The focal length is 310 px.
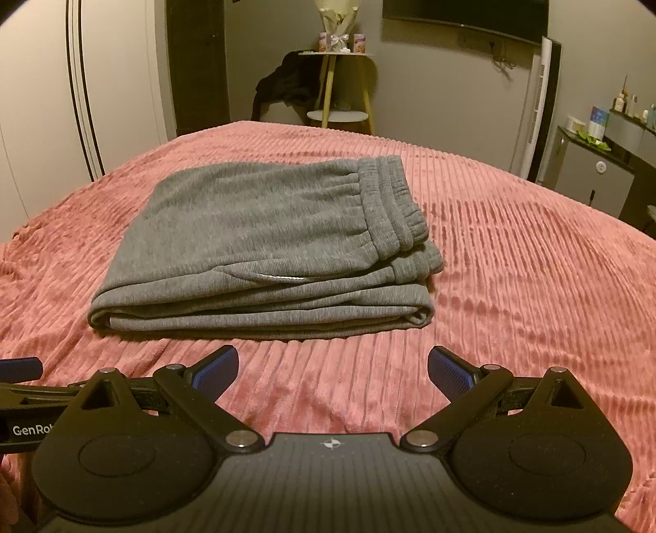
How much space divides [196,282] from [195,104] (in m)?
2.991

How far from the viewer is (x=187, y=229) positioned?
307mm

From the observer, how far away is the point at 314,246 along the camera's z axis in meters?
0.266

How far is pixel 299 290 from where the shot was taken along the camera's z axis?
239 mm

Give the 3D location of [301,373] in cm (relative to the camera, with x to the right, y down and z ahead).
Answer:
(-2.2, 7.0, 22.2)

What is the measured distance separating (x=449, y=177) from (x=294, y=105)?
1.609m

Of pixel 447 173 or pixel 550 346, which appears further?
pixel 447 173

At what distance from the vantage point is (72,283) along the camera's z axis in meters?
0.290

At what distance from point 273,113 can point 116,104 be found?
1.012 metres

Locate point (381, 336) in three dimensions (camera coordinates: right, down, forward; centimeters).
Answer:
(4.1, 4.7, 25.0)

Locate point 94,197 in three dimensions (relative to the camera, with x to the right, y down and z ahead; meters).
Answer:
(-0.461, -0.159, 0.452)

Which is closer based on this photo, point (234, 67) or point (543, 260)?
point (543, 260)

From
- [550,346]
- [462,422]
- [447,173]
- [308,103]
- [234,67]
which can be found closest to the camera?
[462,422]

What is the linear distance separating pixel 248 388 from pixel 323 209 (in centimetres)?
18.3

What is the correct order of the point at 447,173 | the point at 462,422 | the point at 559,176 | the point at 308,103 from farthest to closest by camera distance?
1. the point at 308,103
2. the point at 559,176
3. the point at 447,173
4. the point at 462,422

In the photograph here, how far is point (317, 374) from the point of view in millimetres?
222

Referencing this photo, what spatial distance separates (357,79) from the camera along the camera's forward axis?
1.657 meters

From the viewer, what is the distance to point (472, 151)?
1633mm

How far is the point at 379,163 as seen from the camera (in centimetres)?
31.8

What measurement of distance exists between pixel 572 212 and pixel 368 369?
1.607 feet

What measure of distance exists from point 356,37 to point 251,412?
5.916 ft

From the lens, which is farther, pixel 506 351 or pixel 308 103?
pixel 308 103

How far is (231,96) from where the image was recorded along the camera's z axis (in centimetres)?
225.7
